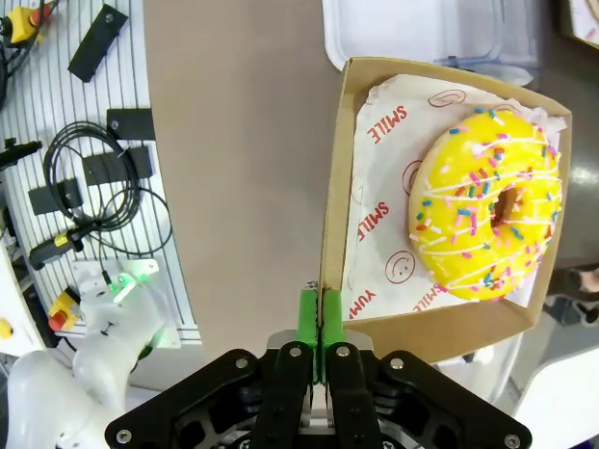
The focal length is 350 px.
**Which of the point at 381,382 and the point at 174,257 is at the greater distance from the camera?**
Of the point at 381,382 and the point at 174,257, the camera is farther from the point at 174,257.

**Report the depth value at the point at 113,150. Use cm.**
The point at 113,150 lies at roughly 59.4 cm from the camera.

**Camera distance of the point at 159,253? Use cm.**
Along the camera's viewing axis, the point at 159,253 is 69.1 cm out.

**Which is closer: the point at 82,207, the point at 463,55?**
Of the point at 82,207 and the point at 463,55, the lower depth value goes to the point at 463,55.

**Say the depth of the point at 72,184. Use cm.**
The point at 72,184 is at a depth of 62.8 cm.

**Please compute the straight-line distance between the point at 463,55 and the point at 113,150. Use cm.**
Measured point to point, the point at 463,55 and the point at 113,150 are 61.3 cm apart.

